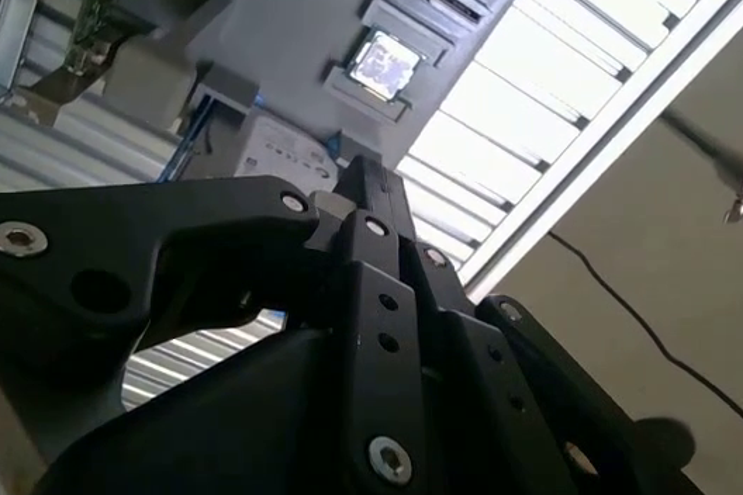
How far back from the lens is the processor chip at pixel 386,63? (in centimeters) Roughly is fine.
34 centimeters.

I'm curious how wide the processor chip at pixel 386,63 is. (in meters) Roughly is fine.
0.03 meters.

